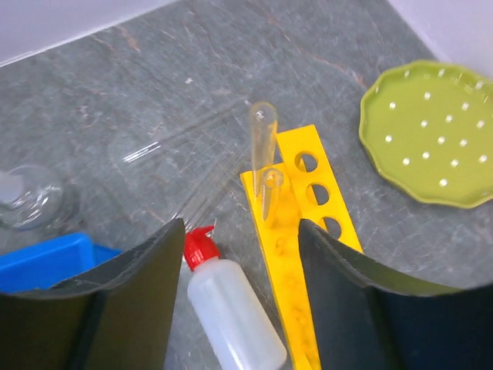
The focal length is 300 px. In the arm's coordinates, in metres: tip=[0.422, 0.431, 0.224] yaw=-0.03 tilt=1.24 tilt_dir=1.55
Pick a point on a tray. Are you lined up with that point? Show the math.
Tray: at (427, 121)
Where the gripper would land if lowered straight down: (243, 267)
Offset right in the image ≈ 0.231 m
Offset up in the image ≈ 0.178 m
Image right, in the arm's axes = (cos(yaw), sin(yaw)) = (cos(-0.03), sin(-0.03)) = (1.000, -0.030)
Image up, in the arm's axes = (-sin(yaw), cos(yaw)) = (0.030, 1.000)
Move = offset right * image right + offset up * image up = 0.231 * (1.000, -0.030) + 0.178 * (0.030, 1.000) = (0.236, 0.171) m
Target = tip + move = (0.422, 0.431) + (0.236, 0.171) = (0.658, 0.602) m
Distance to move = sqrt(0.236^2 + 0.171^2) = 0.291 m
Lined up (within 0.02 m)? 0.291 >= 0.02, so no
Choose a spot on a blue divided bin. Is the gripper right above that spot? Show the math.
Blue divided bin: at (40, 265)
Where the gripper would land if lowered straight down: (243, 267)
Offset right in the image ≈ -0.192 m
Offset up in the image ≈ -0.001 m
Image right, in the arm's axes = (cos(yaw), sin(yaw)) = (cos(-0.03), sin(-0.03)) = (1.000, -0.030)
Image up, in the arm's axes = (-sin(yaw), cos(yaw)) = (0.030, 1.000)
Move = offset right * image right + offset up * image up = -0.192 * (1.000, -0.030) + (-0.001) * (0.030, 1.000) = (-0.192, 0.005) m
Target = tip + move = (0.422, 0.431) + (-0.192, 0.005) = (0.230, 0.436) m
Distance to move = sqrt((-0.192)^2 + 0.005^2) = 0.192 m
Lined up (within 0.02 m)? 0.192 >= 0.02, so no
